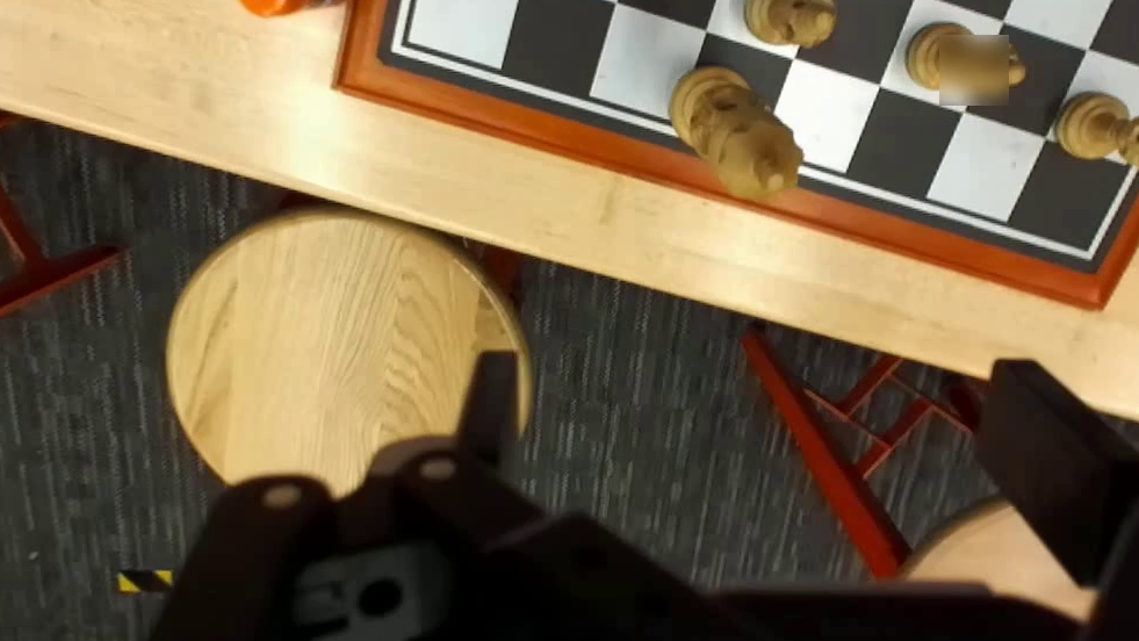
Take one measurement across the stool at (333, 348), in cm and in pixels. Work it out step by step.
Physical size ≈ 32.6 cm
Edge pixels: (167, 387), (512, 307)
Size in the image = √((512 - 167)² + (387 - 307)²) = 354 px
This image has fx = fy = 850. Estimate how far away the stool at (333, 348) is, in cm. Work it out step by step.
Depth = focal length × physical size / size in the image = 850 × 32.6 / 354 = 78.3 cm
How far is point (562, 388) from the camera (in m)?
1.42
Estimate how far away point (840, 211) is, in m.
0.40
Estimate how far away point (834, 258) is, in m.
0.41
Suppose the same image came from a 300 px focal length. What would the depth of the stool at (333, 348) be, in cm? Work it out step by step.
Depth = focal length × physical size / size in the image = 300 × 32.6 / 354 = 27.6 cm
